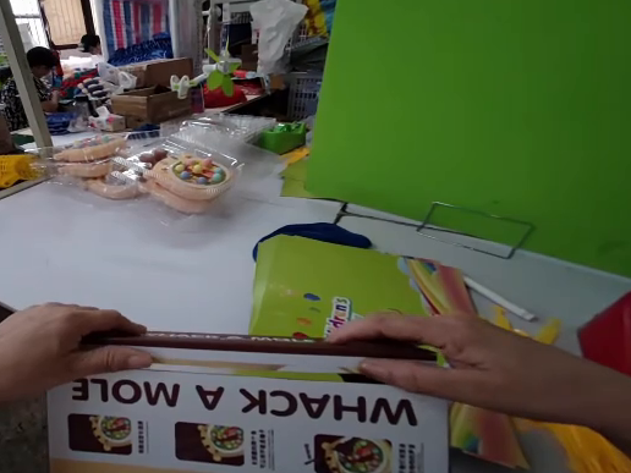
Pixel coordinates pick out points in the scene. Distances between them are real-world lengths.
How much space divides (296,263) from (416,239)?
0.885 feet

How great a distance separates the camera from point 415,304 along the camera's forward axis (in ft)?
2.275

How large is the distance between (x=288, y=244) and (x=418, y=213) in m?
0.322

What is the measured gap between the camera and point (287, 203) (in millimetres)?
971

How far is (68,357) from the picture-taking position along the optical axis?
23.0cm

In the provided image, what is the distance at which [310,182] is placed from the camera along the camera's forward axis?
3.146ft

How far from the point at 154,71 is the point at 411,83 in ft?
4.653

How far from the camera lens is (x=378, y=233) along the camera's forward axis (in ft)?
2.884

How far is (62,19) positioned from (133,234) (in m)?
5.674

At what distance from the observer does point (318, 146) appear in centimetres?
87.2

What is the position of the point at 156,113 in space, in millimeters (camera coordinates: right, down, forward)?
(-600, -664, 1397)

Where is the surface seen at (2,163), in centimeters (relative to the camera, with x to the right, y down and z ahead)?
(-87.3, -27.0, 85.7)

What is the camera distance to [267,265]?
708 millimetres

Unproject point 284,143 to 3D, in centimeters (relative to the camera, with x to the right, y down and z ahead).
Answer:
(-9.1, -40.9, 130.4)

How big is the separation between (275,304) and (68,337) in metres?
0.404

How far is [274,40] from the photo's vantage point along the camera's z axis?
84.52 inches

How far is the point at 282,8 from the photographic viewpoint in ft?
6.564
